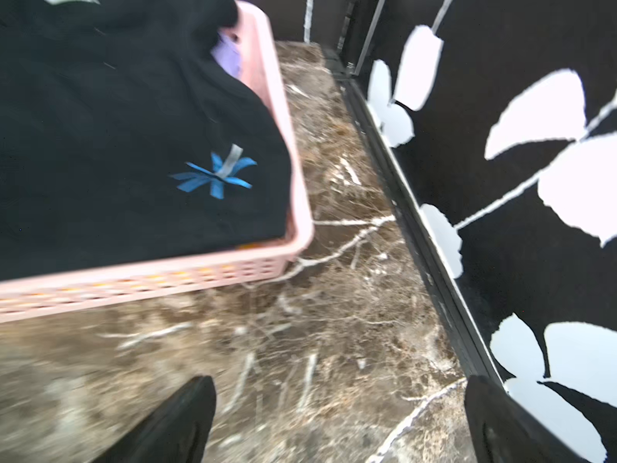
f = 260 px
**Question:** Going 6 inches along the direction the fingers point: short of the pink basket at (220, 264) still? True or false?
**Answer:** false

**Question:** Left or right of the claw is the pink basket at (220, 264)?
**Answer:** left

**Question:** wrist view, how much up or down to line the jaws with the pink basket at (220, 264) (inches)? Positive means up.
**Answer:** 0.1

